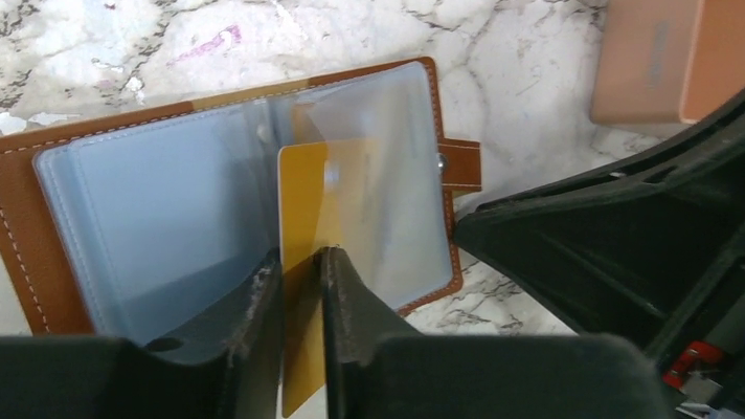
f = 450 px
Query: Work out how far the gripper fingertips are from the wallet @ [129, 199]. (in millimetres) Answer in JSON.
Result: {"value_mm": 57}
